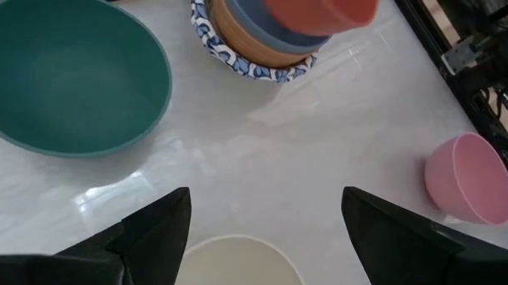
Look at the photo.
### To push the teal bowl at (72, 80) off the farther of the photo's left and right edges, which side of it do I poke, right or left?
left

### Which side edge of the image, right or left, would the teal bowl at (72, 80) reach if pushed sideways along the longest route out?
right

